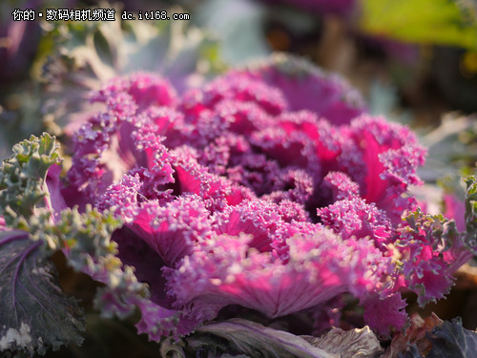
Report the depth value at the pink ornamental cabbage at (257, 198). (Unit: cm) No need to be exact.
Looks like 44 centimetres.
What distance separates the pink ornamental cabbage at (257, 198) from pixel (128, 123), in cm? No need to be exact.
9 centimetres or so.
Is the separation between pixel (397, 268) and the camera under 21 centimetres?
no
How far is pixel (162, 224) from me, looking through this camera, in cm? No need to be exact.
Roughly 38 centimetres from the viewpoint.
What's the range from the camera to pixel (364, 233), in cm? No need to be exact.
About 41 centimetres from the camera.
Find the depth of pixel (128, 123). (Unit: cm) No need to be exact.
44 centimetres from the camera.
